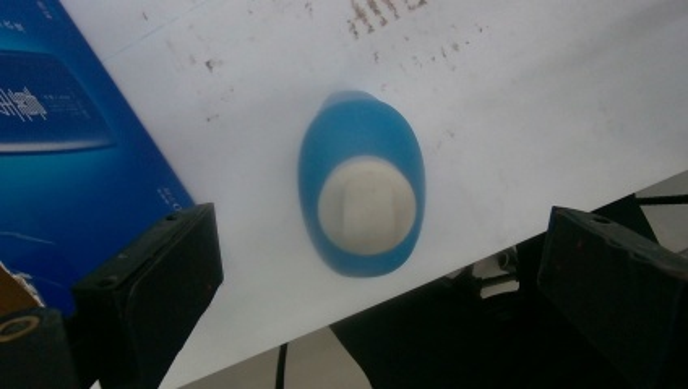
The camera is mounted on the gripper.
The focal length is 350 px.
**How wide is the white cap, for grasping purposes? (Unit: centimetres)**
3.1 centimeters

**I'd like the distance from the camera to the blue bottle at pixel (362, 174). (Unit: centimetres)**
11.1 centimeters

